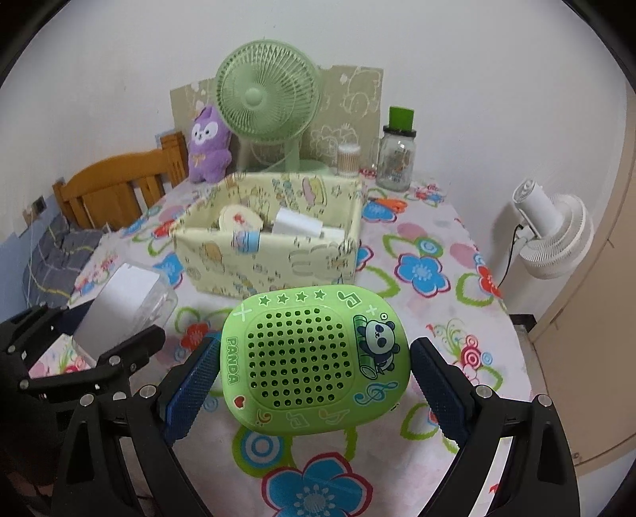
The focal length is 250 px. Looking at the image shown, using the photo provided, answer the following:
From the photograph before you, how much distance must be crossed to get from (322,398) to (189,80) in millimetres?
785

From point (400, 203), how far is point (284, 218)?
0.285 meters

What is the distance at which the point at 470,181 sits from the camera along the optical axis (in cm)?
58.6

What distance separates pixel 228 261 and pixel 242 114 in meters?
0.312

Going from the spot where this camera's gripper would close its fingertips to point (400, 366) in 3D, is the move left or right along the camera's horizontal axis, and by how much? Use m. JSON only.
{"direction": "right", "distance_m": 0.038}

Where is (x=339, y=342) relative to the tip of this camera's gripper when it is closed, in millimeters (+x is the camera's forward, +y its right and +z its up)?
(-19, 10, 4)

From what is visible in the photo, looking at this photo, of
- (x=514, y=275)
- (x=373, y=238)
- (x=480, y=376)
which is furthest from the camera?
(x=514, y=275)

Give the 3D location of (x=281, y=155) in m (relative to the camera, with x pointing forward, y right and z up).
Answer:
(0.618, -0.097, 0.323)

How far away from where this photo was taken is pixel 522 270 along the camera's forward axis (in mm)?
781

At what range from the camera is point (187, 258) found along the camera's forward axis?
24.4 cm

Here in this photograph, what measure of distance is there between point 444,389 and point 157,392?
0.104m

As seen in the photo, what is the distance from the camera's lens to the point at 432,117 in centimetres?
49.1

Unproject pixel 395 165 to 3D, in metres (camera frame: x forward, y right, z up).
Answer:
(0.460, 0.166, 0.224)

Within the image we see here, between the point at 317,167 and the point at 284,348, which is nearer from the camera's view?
the point at 284,348

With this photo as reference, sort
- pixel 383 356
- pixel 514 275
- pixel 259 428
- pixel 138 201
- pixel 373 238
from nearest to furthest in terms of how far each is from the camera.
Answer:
pixel 259 428, pixel 383 356, pixel 373 238, pixel 138 201, pixel 514 275

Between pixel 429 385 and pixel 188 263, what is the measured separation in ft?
0.846

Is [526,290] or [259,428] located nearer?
[259,428]

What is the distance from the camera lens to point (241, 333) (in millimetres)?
111

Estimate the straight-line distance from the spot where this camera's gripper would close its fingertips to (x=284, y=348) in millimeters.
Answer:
27

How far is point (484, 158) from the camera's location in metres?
0.527

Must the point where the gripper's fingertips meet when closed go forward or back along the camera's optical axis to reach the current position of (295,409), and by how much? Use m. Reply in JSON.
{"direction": "back", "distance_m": 0.037}

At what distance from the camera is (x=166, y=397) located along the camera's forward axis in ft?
0.213

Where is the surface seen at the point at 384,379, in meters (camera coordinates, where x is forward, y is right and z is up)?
(0.100, 0.031, -0.049)

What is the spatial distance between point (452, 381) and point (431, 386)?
0.014 m

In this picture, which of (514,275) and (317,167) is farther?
(514,275)

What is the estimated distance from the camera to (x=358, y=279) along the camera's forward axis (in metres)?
0.306

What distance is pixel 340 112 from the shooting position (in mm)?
524
